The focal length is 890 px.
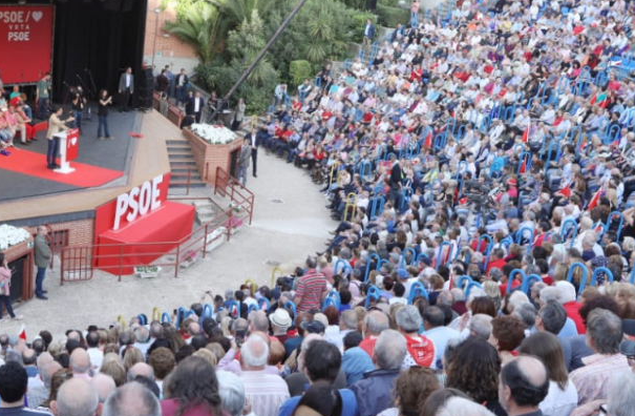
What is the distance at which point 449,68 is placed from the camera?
88.1ft

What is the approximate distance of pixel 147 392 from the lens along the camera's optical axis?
3466 millimetres

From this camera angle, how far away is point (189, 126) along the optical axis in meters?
23.5

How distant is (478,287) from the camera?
31.9ft

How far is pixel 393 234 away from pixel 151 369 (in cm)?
914

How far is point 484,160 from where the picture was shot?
63.4 feet

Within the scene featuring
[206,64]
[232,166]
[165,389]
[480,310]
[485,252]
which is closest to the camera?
[165,389]

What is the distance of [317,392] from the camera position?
15.2 feet

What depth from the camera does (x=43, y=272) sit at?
15179mm

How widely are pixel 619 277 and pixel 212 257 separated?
10164mm

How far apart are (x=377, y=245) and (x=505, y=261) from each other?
13.4ft

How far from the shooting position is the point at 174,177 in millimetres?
21644

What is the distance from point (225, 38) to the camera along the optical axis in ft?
112

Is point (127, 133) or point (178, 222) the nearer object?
point (178, 222)

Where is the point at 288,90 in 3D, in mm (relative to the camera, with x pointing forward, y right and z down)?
(31895, -1061, -4174)

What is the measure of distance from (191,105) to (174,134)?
186 centimetres

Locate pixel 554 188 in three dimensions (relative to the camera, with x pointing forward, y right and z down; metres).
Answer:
(16.24, 4.28, -0.35)

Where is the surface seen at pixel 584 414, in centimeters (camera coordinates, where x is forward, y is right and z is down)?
(436, 130, 100)

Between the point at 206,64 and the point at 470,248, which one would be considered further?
the point at 206,64

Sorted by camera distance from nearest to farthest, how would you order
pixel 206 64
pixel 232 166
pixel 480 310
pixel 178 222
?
pixel 480 310 < pixel 178 222 < pixel 232 166 < pixel 206 64

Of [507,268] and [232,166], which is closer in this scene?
[507,268]

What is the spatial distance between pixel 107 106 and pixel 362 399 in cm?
1870

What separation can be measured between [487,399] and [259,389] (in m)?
1.78
